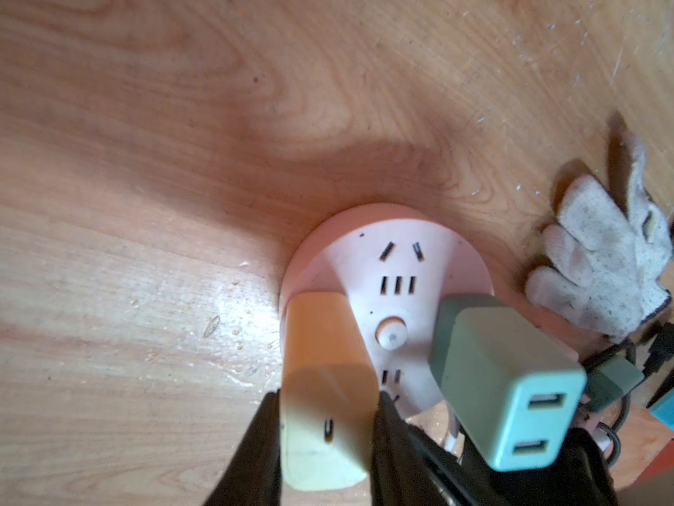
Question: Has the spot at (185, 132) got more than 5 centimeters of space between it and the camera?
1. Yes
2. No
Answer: 1

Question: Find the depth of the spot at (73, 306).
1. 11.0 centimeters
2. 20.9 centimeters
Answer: 1

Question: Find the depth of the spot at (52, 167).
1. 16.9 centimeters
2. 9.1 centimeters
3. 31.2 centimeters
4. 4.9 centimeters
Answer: 2

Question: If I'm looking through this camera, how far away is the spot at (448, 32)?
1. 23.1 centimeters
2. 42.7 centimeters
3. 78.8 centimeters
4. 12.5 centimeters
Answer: 4

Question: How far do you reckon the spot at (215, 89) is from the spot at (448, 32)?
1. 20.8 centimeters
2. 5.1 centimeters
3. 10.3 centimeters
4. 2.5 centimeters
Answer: 3

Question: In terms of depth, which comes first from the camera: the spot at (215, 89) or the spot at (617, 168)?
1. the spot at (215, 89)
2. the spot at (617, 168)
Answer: 1

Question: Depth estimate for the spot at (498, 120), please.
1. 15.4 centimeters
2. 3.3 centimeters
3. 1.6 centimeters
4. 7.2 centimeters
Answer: 1

